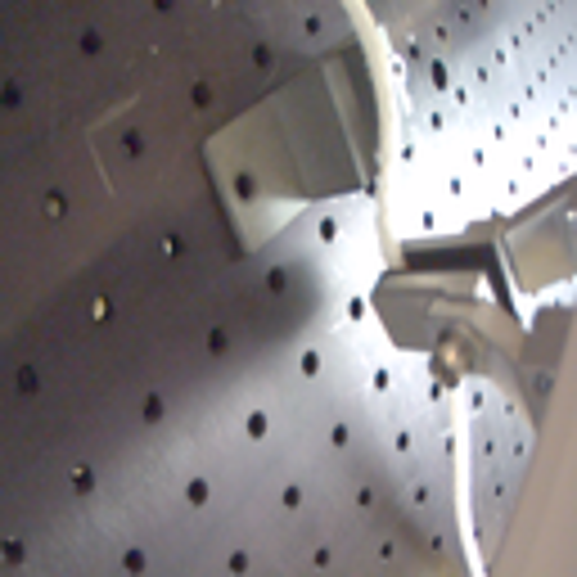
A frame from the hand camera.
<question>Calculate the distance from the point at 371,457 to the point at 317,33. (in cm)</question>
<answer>11.9cm</answer>
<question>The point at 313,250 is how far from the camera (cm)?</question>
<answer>15.8cm</answer>
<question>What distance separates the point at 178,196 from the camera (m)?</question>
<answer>0.130m</answer>
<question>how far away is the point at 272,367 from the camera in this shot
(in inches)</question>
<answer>5.9in</answer>
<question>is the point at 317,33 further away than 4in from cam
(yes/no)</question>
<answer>yes</answer>
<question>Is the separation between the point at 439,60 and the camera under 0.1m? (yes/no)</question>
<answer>no</answer>
